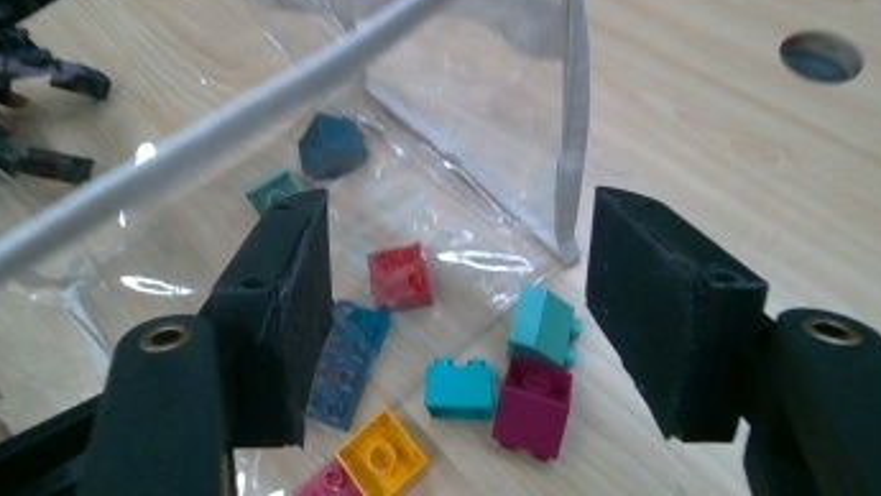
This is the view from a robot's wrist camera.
Query: If someone at the camera is told to take the rightmost of the two, which do they pick, the small teal brick at pixel (279, 182) or the teal toy brick at pixel (547, 325)? Format: JSON
Result: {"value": "the teal toy brick"}
Query: In the camera view, does sliding the small teal brick at pixel (279, 182) toward the teal toy brick at pixel (547, 325) mean moving it right or left? Format: JSON
Result: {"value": "right"}
